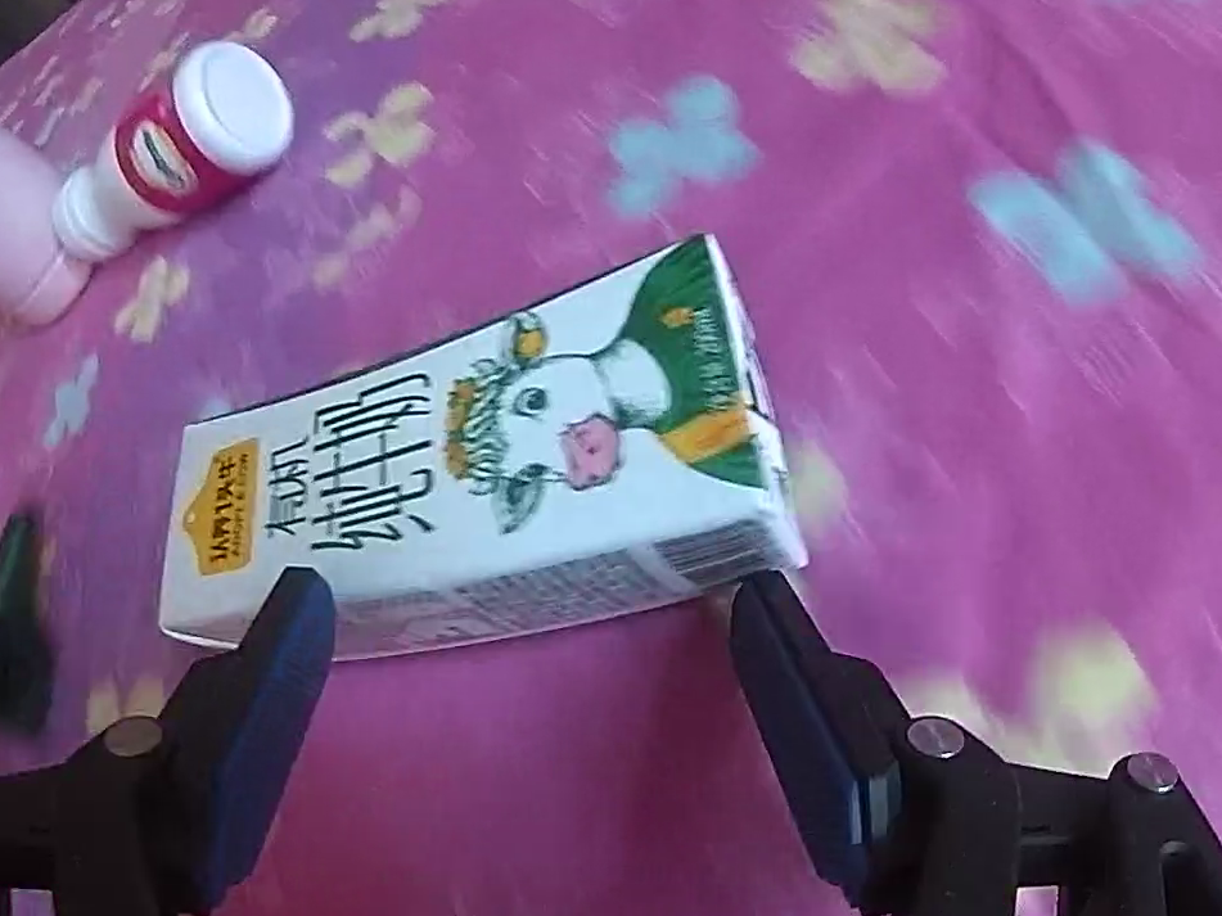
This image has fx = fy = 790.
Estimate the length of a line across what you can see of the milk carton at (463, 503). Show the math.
Actual size ≈ 5.5 cm
Opposite edges: (423, 350), (499, 639)
Size in pixels = √((499 - 423)² + (639 - 350)²) = 299 px
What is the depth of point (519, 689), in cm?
13.9
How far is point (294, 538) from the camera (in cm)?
14.3
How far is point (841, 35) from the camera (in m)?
0.168
